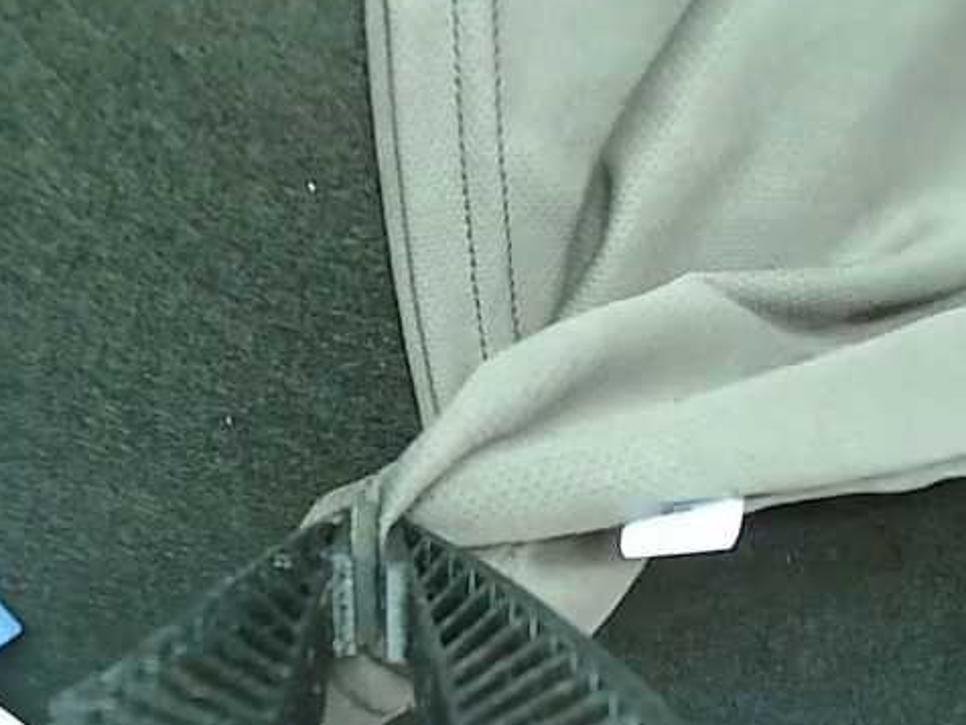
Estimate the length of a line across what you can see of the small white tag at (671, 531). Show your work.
True span ~ 2.0 cm
Opposite edges: (620, 538), (741, 523)
Span in the image = sqrt((741 - 620)**2 + (538 - 523)**2) = 122 px
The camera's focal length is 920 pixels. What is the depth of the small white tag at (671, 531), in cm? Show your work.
Depth = focal length * true span / span in the image = 920 * 2.0 / 122 = 15.1 cm
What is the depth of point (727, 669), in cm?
18.7
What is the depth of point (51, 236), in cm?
16.2
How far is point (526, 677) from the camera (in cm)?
9.7
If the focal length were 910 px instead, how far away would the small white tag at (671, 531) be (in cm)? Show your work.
Depth = focal length * true span / span in the image = 910 * 2.0 / 122 = 14.9 cm
